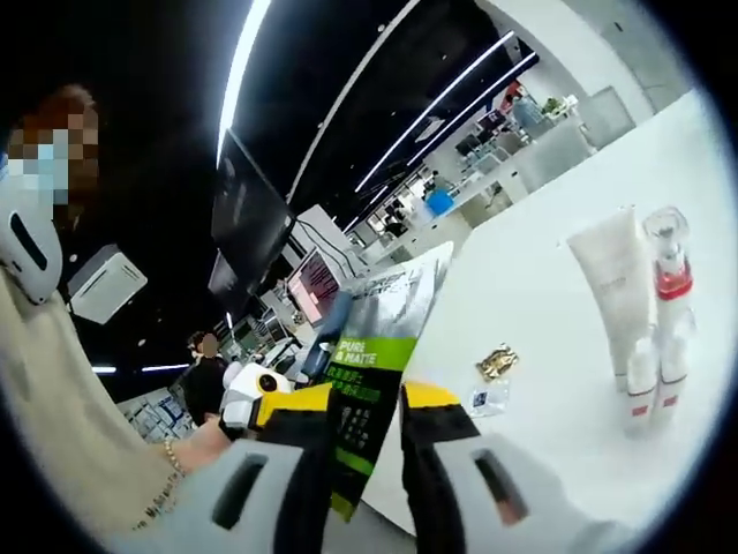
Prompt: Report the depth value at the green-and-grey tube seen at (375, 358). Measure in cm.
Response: 12.4 centimetres.

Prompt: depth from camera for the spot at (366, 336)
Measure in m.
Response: 0.138 metres.

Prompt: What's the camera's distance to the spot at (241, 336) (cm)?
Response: 407.7 centimetres.

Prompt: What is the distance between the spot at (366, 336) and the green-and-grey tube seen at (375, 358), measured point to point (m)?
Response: 0.018 metres.

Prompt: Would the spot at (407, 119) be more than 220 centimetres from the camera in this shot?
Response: Yes.

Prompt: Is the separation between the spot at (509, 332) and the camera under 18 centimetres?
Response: No.

